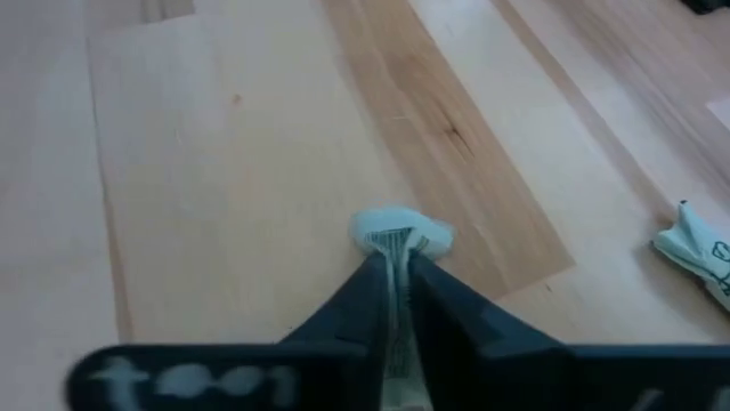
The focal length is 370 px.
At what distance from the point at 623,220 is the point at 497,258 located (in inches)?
1.58

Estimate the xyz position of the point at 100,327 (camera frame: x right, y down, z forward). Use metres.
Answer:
(-0.063, 0.028, 0.086)

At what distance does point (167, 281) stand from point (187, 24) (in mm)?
84

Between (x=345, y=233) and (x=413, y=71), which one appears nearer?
(x=345, y=233)

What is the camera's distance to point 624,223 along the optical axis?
0.343ft

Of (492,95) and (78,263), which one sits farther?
(492,95)

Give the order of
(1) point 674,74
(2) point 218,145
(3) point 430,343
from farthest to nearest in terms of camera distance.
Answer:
(1) point 674,74
(2) point 218,145
(3) point 430,343

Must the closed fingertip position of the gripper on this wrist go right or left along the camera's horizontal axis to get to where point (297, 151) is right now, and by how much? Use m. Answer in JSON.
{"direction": "left", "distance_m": 0.030}

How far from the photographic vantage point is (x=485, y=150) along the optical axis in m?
0.110

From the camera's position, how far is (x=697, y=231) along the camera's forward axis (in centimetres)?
10.1

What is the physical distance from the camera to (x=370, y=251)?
0.098 meters

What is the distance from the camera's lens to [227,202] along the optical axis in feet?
0.326

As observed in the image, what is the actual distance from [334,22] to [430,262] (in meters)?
0.086

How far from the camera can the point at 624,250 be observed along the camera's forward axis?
10.1 cm

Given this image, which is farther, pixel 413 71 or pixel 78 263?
pixel 413 71

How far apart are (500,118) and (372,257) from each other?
0.060 meters

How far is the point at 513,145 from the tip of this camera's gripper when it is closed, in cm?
5.1

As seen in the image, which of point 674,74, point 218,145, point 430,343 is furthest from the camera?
point 674,74

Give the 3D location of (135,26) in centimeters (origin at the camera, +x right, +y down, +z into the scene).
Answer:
(-7.5, -5.9, 11.8)

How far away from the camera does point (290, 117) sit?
4.33 inches

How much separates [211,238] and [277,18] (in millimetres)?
77

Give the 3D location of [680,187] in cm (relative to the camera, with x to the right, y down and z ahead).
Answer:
(9.4, -0.6, 11.0)

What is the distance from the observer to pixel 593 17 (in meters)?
0.133

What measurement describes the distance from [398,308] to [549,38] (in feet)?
0.353

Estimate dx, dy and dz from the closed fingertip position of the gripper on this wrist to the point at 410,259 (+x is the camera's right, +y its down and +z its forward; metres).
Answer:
(0.001, -0.006, -0.011)

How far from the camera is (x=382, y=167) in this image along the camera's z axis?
0.106 m

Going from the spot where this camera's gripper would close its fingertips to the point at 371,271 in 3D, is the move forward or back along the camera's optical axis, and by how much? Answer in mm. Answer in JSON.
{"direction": "back", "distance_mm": 18}
